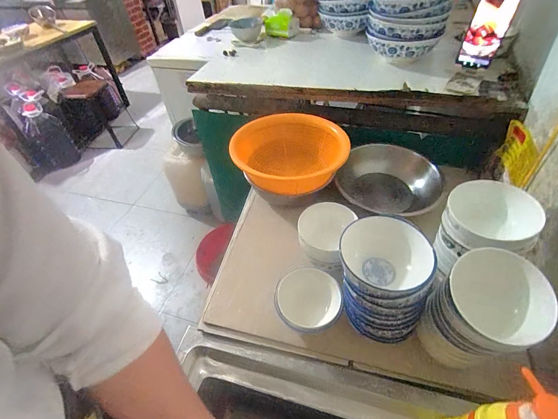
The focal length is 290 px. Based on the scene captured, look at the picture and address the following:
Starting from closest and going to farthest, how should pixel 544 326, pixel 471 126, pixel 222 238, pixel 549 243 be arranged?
1. pixel 544 326
2. pixel 549 243
3. pixel 471 126
4. pixel 222 238

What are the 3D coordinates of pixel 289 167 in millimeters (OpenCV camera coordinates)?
(30, -122, 849)

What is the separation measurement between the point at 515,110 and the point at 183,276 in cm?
153.4

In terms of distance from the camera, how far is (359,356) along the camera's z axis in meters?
0.54

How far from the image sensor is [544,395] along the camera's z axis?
296 mm

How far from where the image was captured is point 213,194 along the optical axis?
1.64 metres

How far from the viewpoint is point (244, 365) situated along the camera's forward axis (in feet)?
1.82

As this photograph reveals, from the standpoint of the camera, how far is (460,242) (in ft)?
1.50

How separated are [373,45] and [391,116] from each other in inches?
8.28

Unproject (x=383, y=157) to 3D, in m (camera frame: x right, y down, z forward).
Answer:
(0.296, -0.146, 0.819)

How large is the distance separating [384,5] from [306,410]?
3.325 feet

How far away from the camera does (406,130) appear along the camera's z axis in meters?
0.85

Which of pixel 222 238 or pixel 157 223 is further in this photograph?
pixel 157 223

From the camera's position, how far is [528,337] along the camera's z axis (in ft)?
1.14

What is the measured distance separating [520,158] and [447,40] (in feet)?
1.92

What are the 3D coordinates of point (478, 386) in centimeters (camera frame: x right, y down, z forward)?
(32.4, 28.7, 47.1)

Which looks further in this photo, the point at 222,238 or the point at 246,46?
the point at 222,238

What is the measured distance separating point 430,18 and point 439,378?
805mm

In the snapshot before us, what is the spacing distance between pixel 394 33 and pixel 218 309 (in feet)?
2.67

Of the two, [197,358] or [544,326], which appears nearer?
[544,326]

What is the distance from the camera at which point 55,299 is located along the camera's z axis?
26.1 centimetres

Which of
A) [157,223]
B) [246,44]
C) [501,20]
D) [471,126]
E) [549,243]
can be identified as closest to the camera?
[549,243]

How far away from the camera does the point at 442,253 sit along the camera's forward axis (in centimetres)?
50.4
